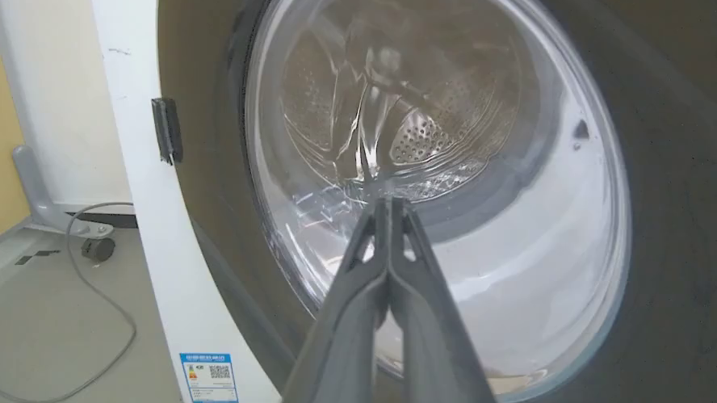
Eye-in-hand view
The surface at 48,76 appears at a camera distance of 89.5 centimeters.
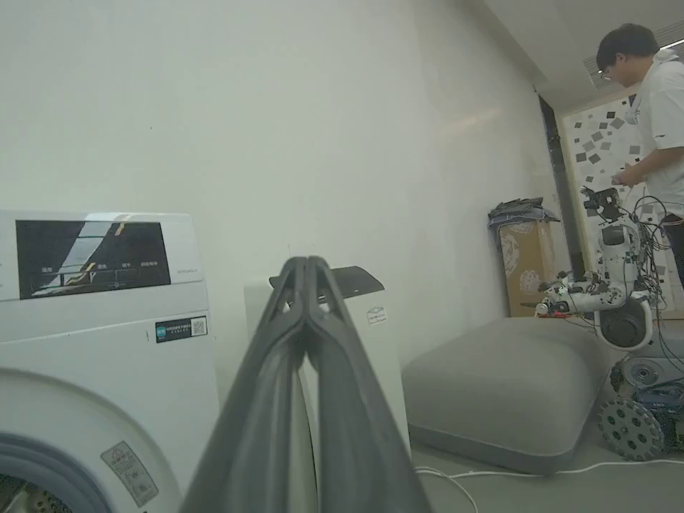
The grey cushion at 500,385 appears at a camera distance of 109.5 centimeters.
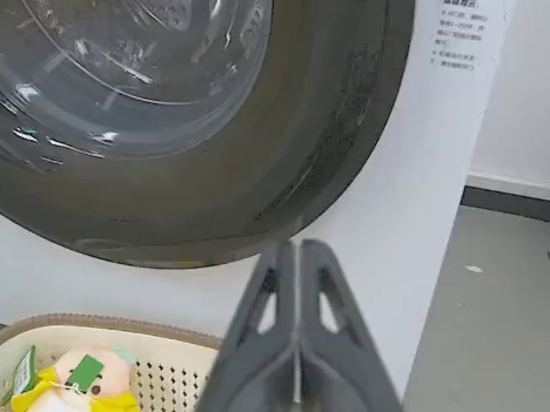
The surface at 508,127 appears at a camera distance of 92.8 centimeters.
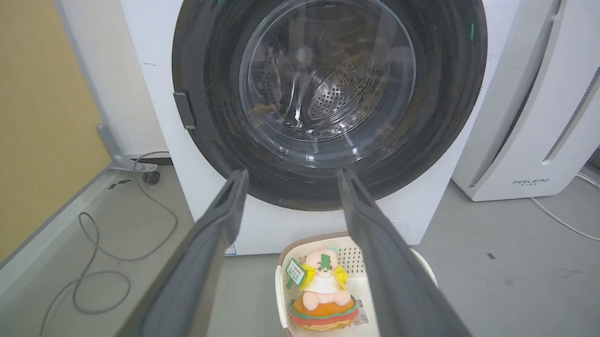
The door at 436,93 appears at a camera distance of 37.0 centimeters.
